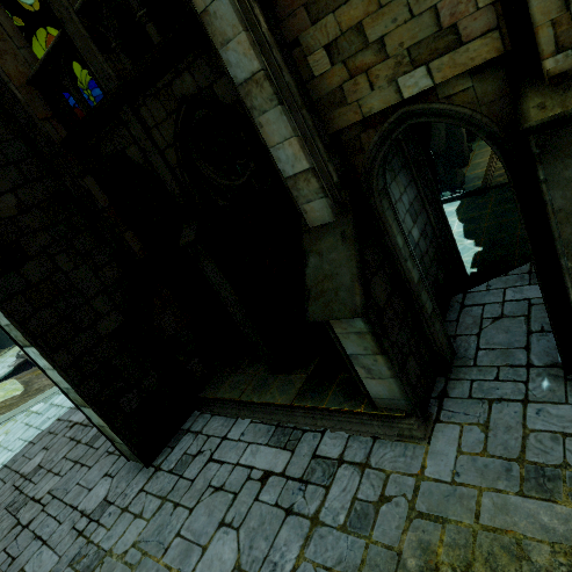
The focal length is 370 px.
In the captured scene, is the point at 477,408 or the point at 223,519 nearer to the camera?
the point at 477,408

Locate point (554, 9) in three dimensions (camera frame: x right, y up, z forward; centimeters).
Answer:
(236, 242, 297)

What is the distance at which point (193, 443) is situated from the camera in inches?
340

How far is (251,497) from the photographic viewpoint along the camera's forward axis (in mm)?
6590

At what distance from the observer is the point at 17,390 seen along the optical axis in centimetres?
2153

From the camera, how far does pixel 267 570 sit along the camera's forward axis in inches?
213

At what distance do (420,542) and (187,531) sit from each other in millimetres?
4004

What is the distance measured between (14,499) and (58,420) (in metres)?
3.23

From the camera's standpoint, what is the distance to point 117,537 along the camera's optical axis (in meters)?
7.44

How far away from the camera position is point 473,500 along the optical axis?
4.74 m

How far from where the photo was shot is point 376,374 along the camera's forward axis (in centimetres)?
589

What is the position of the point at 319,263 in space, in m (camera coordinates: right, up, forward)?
(0.51, 0.34, 5.35)

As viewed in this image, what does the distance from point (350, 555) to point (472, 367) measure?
347 centimetres

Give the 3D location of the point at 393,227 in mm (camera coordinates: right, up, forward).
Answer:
(1688, 914, 5584)

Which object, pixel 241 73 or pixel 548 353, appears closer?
pixel 241 73

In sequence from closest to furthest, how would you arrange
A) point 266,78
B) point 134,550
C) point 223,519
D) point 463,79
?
1. point 463,79
2. point 266,78
3. point 223,519
4. point 134,550

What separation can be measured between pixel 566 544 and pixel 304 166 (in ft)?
17.1

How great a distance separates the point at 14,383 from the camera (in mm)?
22595

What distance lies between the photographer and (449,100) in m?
4.02

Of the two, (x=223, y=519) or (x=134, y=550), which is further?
(x=134, y=550)

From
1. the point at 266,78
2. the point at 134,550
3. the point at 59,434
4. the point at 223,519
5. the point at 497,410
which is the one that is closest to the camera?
the point at 266,78

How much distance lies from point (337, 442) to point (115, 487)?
5.40 meters

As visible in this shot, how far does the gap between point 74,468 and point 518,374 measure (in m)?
10.7
